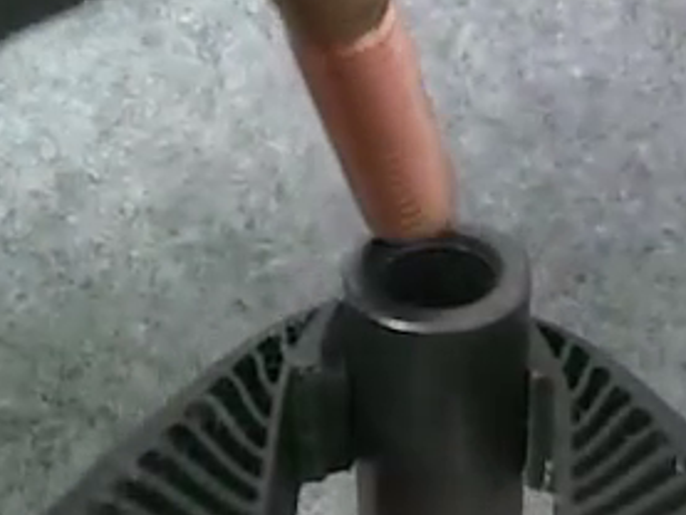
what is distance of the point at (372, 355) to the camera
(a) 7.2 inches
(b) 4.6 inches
b

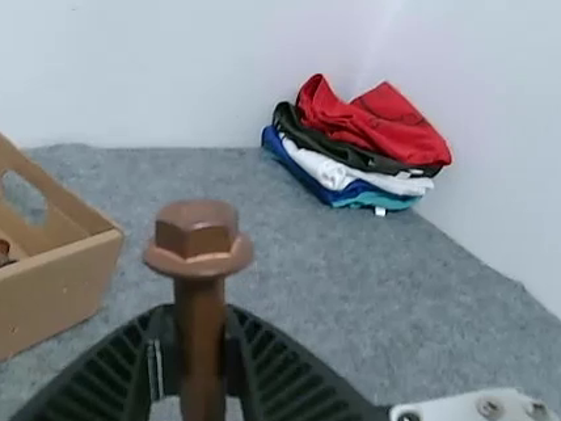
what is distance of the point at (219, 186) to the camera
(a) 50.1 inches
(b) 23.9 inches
b

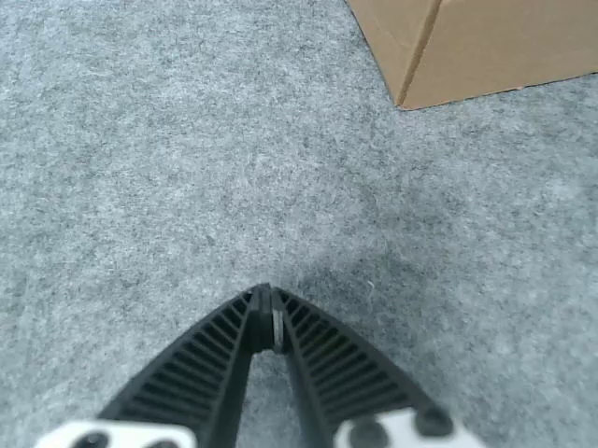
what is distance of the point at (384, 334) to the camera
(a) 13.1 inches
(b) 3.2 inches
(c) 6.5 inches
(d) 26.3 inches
c

